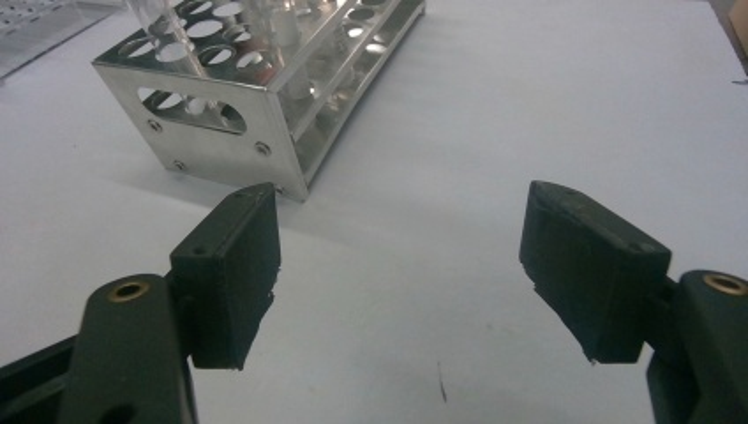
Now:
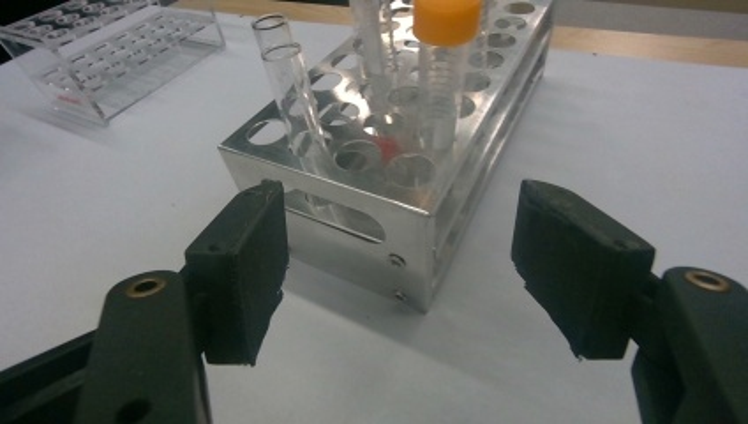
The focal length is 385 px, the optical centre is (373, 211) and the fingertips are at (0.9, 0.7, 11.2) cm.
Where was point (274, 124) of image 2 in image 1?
[143, 42]
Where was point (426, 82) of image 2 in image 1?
out of view
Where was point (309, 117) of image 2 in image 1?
[177, 33]
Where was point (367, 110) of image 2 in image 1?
[227, 25]
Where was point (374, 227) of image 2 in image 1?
[238, 119]
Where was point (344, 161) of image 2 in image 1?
[204, 61]
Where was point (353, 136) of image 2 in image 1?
[214, 43]
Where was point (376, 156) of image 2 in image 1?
[232, 55]
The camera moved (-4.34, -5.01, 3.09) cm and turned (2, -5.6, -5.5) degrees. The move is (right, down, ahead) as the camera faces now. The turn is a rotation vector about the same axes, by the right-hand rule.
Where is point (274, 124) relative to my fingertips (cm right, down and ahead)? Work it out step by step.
Same point in image 1: (143, 42)
Lens distortion: small
Without the rotation = (143, 42) rotated by (-2, 5.6, 5.5) degrees = (209, 47)
Disparity in y = 47 − 124 = -77 px
Pixels from centre = 47 − 211 = -164 px
Depth = (focal length × move down − pixels from centre × move ahead) / disparity = (385 × (-5.01) − (-164) × 3.09) / (-77) = (-1928.85 − (-506.76)) / (-77) = -1422.09 / (-77) = 18.5 cm
Right of the camera = (x − centre x) × depth / focal length = (274 − 373) × 18.5 / 385 = -4.8 cm
Down from the camera = (y − centre y) × depth / focal length = (124 − 211) × 18.5 / 385 = -4.2 cm
Offset = (right, down, depth) − fingertips = (-4.8, -4.2, 18.5) − (0.9, 0.7, 11.2) = (-5.7, -4.9, 7.3) cm
Is that point where the fingertips would close? no
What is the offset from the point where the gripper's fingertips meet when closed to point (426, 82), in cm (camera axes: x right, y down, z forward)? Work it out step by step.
Same point in image 1: out of view, so can't triangulate
Depth ≈ 13.4 cm
Right of the camera = (x − centre x) × depth / focal length = (426 − 373) × 13.4 / 385 = 1.8 cm
Down from the camera = (y − centre y) × depth / focal length = (82 − 211) × 13.4 / 385 = -4.5 cm
Offset = (right, down, depth) − fingertips = (1.8, -4.5, 13.4) − (0.9, 0.7, 11.2) = (0.9, -5.2, 2.2) cm
Is that point where the fingertips would close? no
